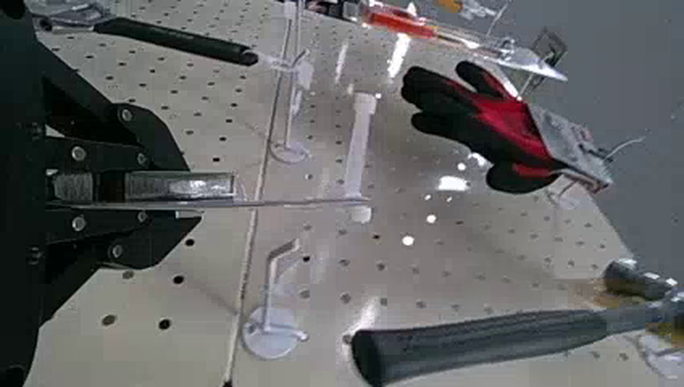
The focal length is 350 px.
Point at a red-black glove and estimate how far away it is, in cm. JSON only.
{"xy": [484, 121], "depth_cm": 28.5}
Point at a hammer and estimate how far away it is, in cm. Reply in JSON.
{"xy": [517, 331], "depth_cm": 15.2}
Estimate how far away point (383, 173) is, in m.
0.35
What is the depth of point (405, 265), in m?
0.28
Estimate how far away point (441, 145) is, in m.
0.42
